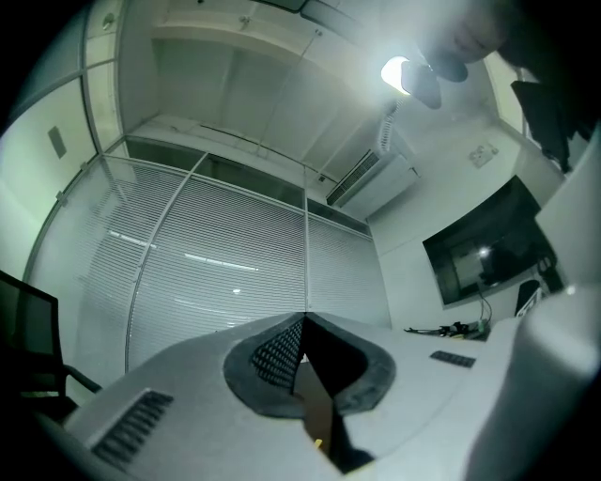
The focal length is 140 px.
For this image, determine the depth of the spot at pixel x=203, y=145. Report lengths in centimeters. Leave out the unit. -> 130.4
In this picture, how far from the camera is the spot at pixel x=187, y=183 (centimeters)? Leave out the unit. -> 102.7
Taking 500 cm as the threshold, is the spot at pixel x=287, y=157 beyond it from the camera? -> No.
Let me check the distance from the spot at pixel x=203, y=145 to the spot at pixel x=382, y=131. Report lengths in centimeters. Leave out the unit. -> 199.7
